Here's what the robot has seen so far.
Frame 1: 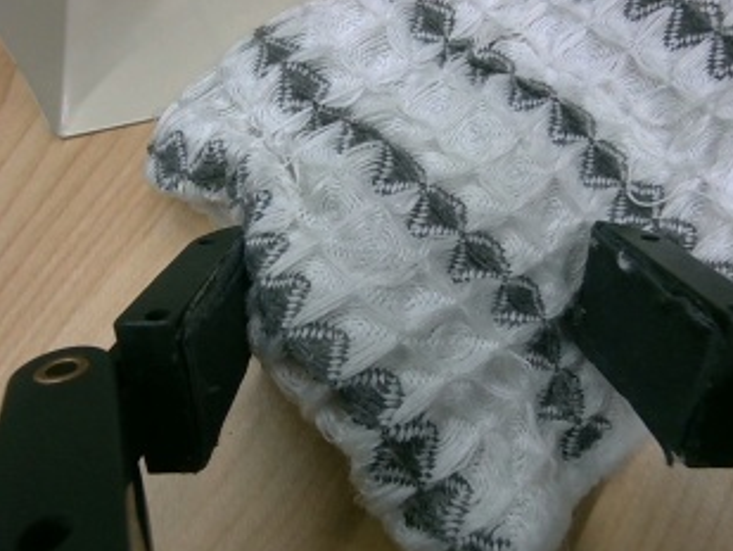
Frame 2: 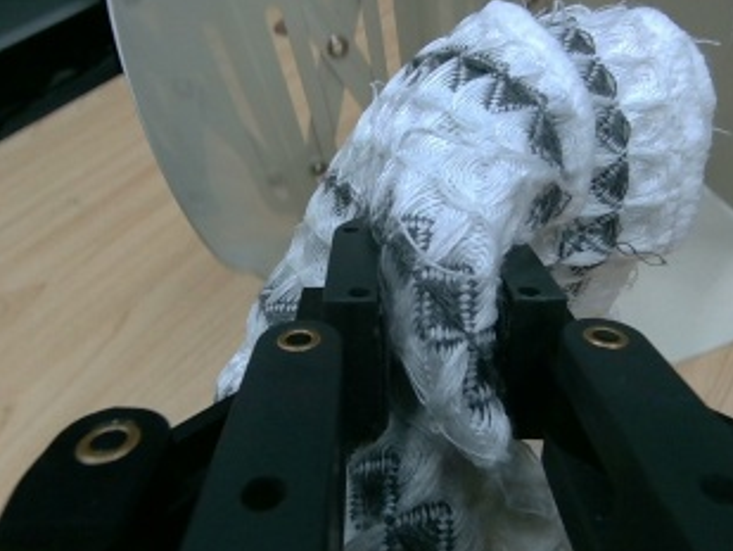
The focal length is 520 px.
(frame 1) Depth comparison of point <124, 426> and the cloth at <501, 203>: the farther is the cloth at <501, 203>.
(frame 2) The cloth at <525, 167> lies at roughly 9.0 cm from the camera.
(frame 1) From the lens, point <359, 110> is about 9.4 cm away.
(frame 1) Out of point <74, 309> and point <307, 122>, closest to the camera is point <307, 122>.
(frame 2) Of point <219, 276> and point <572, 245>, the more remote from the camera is point <219, 276>.
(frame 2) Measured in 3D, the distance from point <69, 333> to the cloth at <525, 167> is 25.6 cm.
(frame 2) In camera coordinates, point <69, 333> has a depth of 26.6 cm.
